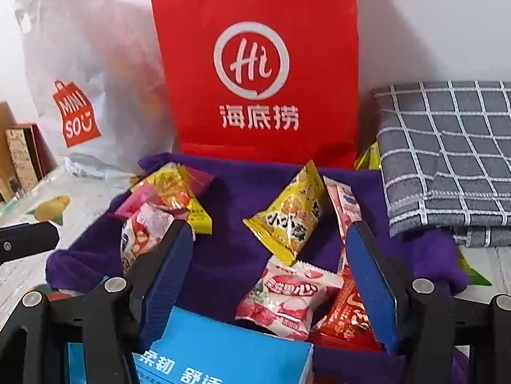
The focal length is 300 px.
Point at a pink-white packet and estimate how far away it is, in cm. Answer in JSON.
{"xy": [288, 297], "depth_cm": 19.9}
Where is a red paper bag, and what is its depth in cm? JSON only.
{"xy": [258, 59], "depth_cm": 30.3}
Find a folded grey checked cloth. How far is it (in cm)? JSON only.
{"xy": [484, 147], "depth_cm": 28.8}
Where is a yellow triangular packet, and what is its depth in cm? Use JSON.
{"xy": [288, 212], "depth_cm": 26.0}
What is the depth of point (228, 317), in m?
0.207
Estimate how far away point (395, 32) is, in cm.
35.8
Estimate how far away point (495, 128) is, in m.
0.307
